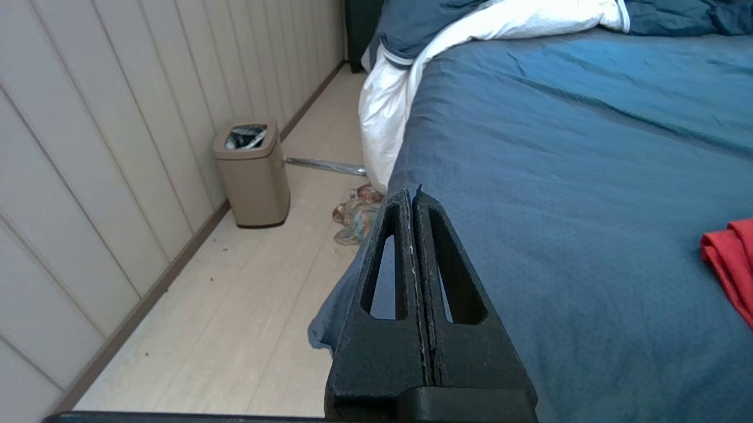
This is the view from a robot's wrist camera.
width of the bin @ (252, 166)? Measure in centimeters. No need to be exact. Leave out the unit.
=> 16
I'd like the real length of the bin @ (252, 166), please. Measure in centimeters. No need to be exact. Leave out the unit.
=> 30
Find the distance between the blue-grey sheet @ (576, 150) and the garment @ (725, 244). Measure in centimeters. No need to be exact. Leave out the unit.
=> 19
